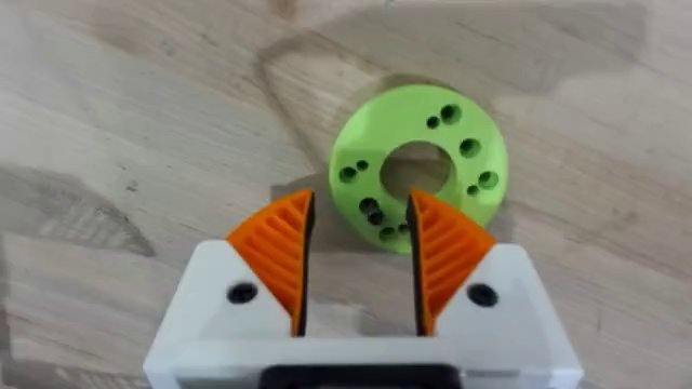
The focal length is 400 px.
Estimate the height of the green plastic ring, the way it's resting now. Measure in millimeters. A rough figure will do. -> 21 mm
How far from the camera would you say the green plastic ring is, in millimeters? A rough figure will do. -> 192 mm
